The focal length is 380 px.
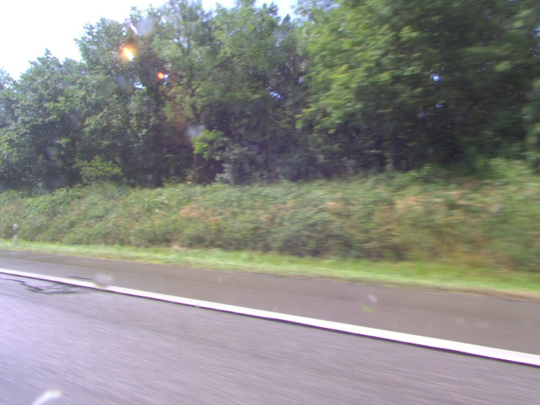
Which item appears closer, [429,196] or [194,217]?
[429,196]

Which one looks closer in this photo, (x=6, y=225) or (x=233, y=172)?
(x=233, y=172)

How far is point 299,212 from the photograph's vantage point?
13.2m

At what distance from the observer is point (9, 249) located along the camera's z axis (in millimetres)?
16125

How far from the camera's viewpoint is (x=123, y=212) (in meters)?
19.3

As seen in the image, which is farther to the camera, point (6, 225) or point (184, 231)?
point (6, 225)

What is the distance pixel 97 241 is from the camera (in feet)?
60.9

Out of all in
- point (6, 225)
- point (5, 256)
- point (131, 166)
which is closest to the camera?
point (5, 256)

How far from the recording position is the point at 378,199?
12.1 metres

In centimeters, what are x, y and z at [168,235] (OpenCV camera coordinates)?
(-419, 132, 1603)

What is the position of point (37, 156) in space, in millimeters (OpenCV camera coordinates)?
(-17071, -3250, 28968)

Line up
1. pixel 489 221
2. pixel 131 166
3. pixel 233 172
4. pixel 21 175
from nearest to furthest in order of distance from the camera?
pixel 489 221 → pixel 233 172 → pixel 131 166 → pixel 21 175

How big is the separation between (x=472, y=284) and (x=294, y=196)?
8.23 meters

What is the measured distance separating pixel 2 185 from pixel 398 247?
39518 mm

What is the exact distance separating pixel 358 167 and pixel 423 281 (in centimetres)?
1225

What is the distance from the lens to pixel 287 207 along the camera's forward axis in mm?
13672

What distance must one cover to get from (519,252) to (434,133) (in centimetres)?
821

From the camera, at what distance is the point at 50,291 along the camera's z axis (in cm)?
751

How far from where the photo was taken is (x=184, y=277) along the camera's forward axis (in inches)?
358

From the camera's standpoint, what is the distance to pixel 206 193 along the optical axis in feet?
59.7

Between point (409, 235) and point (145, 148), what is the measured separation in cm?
1969

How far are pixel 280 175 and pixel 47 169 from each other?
18.2 metres

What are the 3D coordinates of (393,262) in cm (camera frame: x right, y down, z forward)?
(348, 164, 1052)
